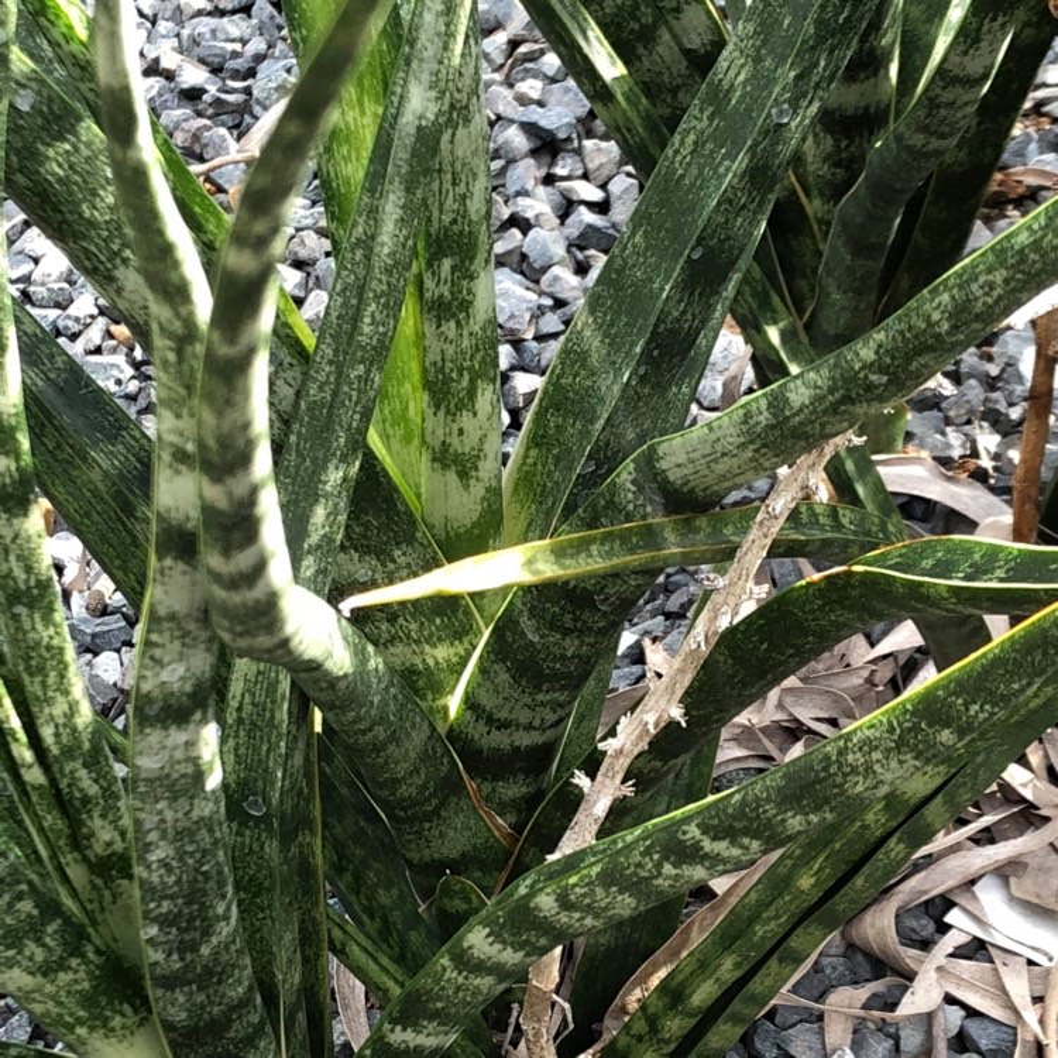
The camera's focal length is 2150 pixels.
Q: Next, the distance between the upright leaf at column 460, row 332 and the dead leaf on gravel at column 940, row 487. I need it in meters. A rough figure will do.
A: The distance from the upright leaf at column 460, row 332 to the dead leaf on gravel at column 940, row 487 is 0.6 m.
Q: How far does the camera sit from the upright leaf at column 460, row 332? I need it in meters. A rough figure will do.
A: The distance from the camera to the upright leaf at column 460, row 332 comes out to 1.2 m.
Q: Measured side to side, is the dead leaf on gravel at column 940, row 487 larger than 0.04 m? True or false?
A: False
